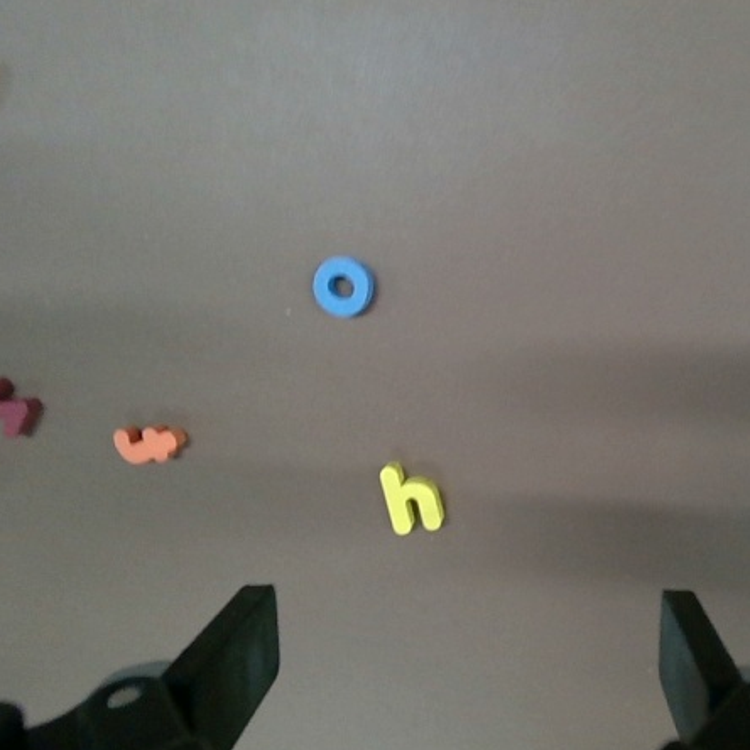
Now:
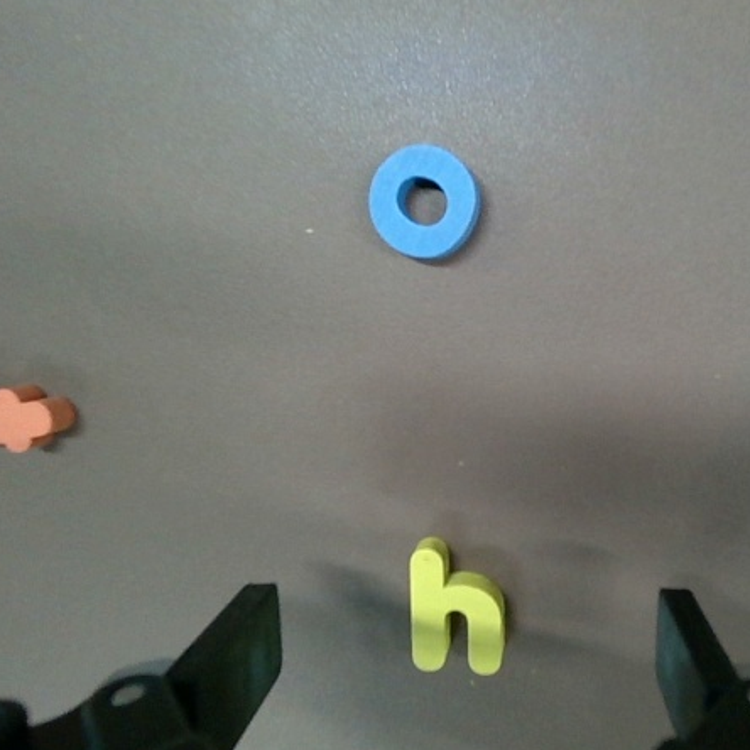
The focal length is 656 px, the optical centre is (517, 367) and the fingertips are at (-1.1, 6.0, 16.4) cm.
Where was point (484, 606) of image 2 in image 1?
[426, 492]
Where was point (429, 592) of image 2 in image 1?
[394, 490]
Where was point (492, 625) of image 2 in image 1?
[433, 502]
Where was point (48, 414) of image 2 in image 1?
[174, 438]
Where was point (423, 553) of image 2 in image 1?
[386, 470]
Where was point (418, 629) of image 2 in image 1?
[392, 512]
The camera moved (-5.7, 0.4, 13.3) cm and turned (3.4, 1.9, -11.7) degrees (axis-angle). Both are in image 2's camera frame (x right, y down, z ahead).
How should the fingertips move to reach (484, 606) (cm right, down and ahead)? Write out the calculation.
Same point in image 1: (426, 492)
Lens distortion: small
With the camera's turn undone = (426, 492) rotated by (-3.4, -1.9, 11.7) degrees = (375, 510)
Parallax in x = 375 − 484 = -109 px
Pixels from centre = 375 − 517 = -142 px
Depth = (focal length × move right − pixels from centre × move ahead) / parallax = (656 × (-5.7) − (-142) × 13.3) / (-109) = (-3739.2 − (-1888.6)) / (-109) = -1850.6 / (-109) = 17.0 cm
Right of the camera = (x − centre x) × depth / focal length = (484 − 517) × 17.0 / 656 = -0.9 cm
Down from the camera = (y − centre y) × depth / focal length = (606 − 367) × 17.0 / 656 = 6.2 cm
Offset = (right, down, depth) − fingertips = (-0.9, 6.2, 17.0) − (-1.1, 6.0, 16.4) = (0.2, 0.2, 0.6) cm
Between the fingers? maybe
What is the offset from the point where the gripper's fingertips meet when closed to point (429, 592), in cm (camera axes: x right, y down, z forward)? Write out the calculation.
Same point in image 1: (394, 490)
Lens distortion: small
With the camera's turn undone = (394, 490) rotated by (-3.4, -1.9, 11.7) degrees = (343, 501)
Parallax in y = 501 − 592 = -91 px
Pixels from centre = 501 − 367 = 134 px
Depth = (focal length × move down − pixels from centre × move ahead) / parallax = (656 × 0.4 − 134 × 13.3) / (-91) = (262.4 − 1782.2) / (-91) = -1519.8 / (-91) = 16.7 cm
Right of the camera = (x − centre x) × depth / focal length = (429 − 517) × 16.7 / 656 = -2.2 cm
Down from the camera = (y − centre y) × depth / focal length = (592 − 367) × 16.7 / 656 = 5.7 cm
Offset = (right, down, depth) − fingertips = (-2.2, 5.7, 16.7) − (-1.1, 6.0, 16.4) = (-1.1, -0.3, 0.3) cm
Between the fingers? yes
